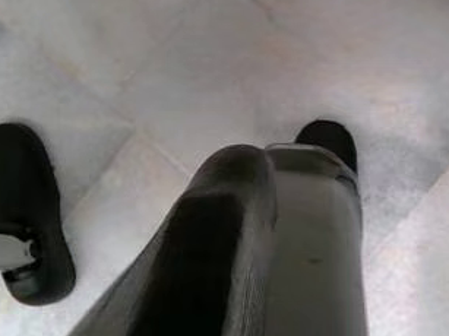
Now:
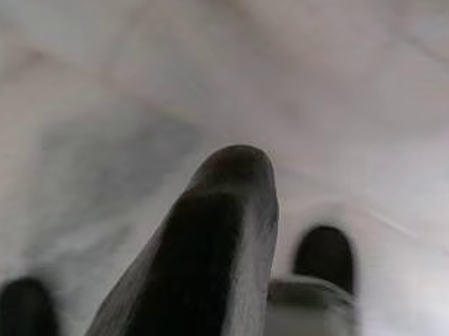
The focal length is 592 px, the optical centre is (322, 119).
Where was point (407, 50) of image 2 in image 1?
out of view
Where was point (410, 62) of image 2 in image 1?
[231, 2]
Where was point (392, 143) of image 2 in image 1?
[193, 82]
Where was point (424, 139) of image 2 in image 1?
[226, 84]
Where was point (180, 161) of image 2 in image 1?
out of view
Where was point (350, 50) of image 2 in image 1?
out of view
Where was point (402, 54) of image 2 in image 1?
out of view
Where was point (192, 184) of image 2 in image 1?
on the gripper
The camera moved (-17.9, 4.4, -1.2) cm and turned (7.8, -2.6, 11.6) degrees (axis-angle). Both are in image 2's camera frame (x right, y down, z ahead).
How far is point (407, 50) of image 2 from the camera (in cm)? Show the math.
Same point in image 1: out of view, so can't triangulate
Depth ~ 65.4 cm
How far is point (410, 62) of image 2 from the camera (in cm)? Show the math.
Same point in image 1: (231, 2)
Lens distortion: small
Corrected for the turn = (231, 2) rotated by (-7.8, 2.6, -11.6) degrees = (246, 101)
Parallax in x = 246 - 410 = -164 px
Pixels from centre = 246 - 322 = -76 px
Depth = (focal length * move right - pixels from centre * move ahead) / parallax = (592 * (-17.9) - (-76) * (-1.2)) / (-164) = (-10596.8 - 91.2) / (-164) = -10688 / (-164) = 65.2 cm
